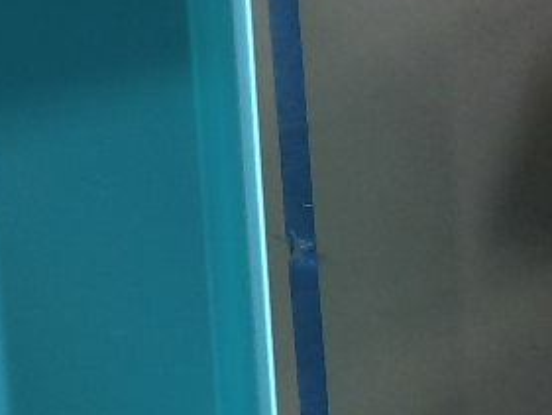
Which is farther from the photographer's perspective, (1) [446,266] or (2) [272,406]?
(1) [446,266]

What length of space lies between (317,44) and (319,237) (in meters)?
0.064

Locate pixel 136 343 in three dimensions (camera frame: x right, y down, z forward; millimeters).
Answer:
(-48, 47, 311)

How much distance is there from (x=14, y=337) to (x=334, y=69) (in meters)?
0.142

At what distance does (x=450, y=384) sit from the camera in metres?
0.323

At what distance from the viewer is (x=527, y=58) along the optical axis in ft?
1.061

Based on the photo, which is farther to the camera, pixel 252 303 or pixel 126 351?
pixel 126 351

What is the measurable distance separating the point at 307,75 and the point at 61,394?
13.7 centimetres

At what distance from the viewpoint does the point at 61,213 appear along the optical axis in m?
0.308

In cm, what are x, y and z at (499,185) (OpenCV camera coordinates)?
(7.4, -0.7, 32.3)

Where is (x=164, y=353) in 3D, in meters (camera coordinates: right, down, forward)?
(-0.038, 0.050, 0.312)

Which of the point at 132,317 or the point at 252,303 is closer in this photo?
the point at 252,303

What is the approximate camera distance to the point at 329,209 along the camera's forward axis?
31.8cm

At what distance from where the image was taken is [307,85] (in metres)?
0.317

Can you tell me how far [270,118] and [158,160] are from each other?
0.040 m

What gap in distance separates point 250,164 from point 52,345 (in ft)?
0.436

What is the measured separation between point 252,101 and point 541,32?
149 millimetres

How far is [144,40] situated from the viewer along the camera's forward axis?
0.310m

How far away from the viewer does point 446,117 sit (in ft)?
1.054

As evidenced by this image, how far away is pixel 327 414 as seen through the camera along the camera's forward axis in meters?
0.318

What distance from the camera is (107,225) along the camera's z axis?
1.015 feet
